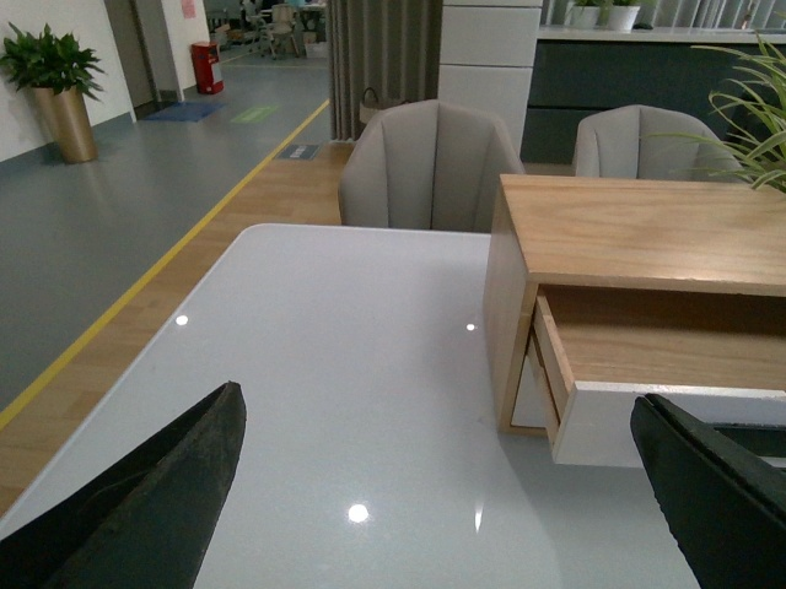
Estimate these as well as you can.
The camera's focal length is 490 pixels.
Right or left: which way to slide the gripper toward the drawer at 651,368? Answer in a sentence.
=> With respect to the fingers, the drawer at 651,368 is located on the right.
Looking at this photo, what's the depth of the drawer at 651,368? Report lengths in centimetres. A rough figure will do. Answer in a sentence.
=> The drawer at 651,368 is at a depth of 43 cm.
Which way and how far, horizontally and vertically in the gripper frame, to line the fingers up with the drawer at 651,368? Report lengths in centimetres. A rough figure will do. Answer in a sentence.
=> The sideways and vertical offset from the gripper's axis to the drawer at 651,368 is 22 cm right and 20 cm down.
